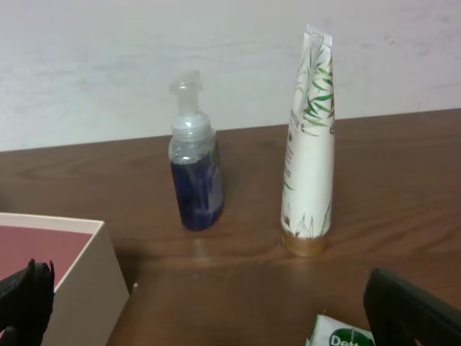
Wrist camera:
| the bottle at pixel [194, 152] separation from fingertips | 9.4 in. |
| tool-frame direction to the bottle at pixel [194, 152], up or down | Down. |
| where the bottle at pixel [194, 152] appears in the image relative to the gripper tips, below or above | Above. |
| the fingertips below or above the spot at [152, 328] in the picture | Above. |
